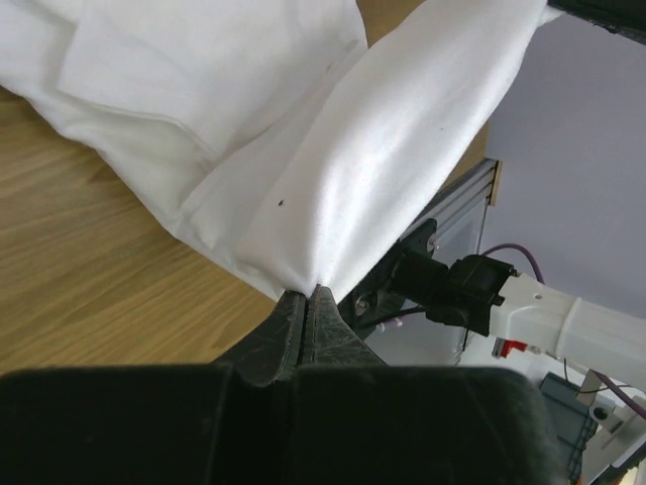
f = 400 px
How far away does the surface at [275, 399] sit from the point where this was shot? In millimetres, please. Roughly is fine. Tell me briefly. Close to 50 mm.
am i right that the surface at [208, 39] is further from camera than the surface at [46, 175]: Yes.
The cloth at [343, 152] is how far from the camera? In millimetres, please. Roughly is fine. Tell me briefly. 147 mm from the camera.
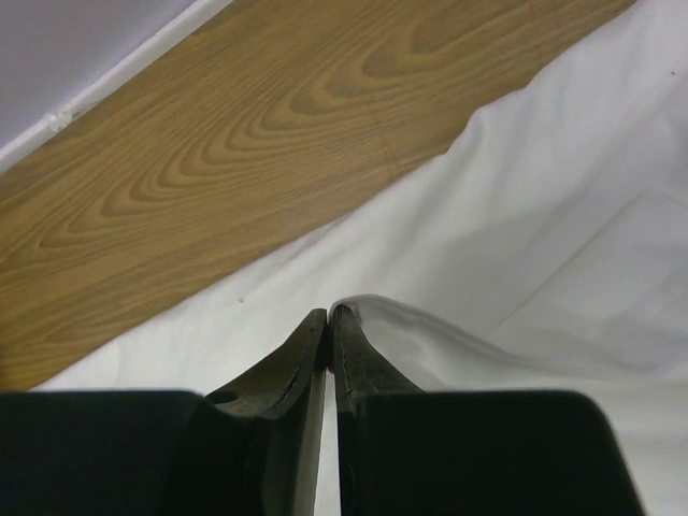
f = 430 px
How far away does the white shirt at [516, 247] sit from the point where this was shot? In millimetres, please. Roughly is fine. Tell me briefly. Close to 171 mm.
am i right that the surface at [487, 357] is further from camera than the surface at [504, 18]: Yes.
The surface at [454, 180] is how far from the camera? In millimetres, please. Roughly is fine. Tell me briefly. 175 mm from the camera.
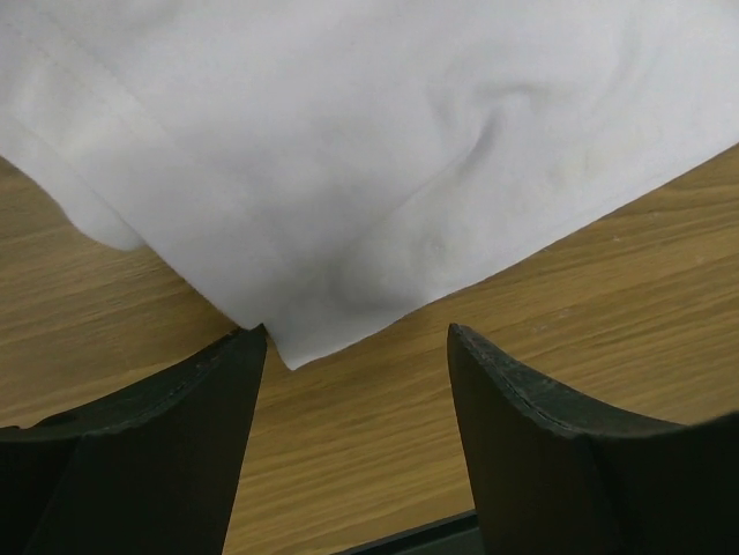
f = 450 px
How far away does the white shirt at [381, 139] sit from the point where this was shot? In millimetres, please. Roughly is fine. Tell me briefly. Close to 124 mm.
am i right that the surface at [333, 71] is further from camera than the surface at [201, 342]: No.
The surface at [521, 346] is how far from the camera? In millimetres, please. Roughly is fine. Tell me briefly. 186 mm from the camera.
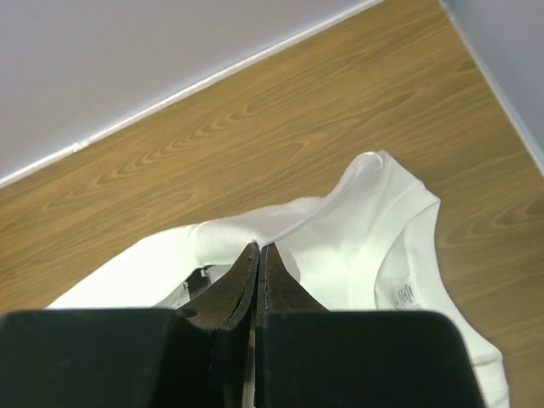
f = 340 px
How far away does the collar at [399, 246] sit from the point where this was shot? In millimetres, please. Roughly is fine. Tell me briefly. Close to 337 mm.
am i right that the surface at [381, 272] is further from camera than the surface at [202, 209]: No.
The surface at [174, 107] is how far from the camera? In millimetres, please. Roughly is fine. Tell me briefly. 464 mm from the camera.
